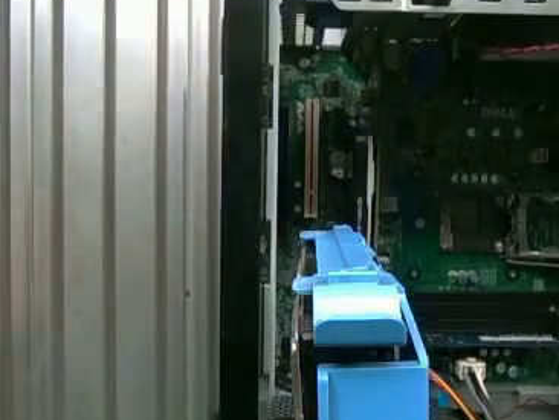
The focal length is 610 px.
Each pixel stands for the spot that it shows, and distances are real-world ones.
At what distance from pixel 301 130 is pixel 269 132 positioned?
149mm

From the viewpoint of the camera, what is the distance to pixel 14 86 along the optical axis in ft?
1.54

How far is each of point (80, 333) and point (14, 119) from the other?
0.563ft

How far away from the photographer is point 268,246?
0.30m

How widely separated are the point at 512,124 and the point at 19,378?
0.42m

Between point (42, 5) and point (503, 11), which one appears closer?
point (503, 11)

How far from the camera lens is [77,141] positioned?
47.1 cm

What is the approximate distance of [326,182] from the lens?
0.44 metres

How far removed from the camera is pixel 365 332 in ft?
0.37

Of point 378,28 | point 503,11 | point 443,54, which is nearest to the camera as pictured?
point 503,11

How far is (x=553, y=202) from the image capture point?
0.44 m

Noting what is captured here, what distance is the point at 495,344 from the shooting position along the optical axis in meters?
0.42

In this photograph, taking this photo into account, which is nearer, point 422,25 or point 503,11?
point 503,11

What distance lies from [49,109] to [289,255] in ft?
0.71

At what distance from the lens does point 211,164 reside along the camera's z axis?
468 millimetres

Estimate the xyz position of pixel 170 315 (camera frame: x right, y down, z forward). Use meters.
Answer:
(-0.083, 0.081, 0.475)

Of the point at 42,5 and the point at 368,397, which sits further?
the point at 42,5

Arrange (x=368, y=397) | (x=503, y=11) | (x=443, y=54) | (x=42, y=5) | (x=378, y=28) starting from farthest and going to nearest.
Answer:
(x=42, y=5), (x=443, y=54), (x=378, y=28), (x=503, y=11), (x=368, y=397)

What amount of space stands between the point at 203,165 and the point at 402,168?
0.15 m

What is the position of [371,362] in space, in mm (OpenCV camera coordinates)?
(17, 29, 114)

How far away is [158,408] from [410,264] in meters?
0.22

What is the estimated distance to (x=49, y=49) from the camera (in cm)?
46.8

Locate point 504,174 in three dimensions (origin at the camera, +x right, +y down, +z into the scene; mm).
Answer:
(168, -26, 441)
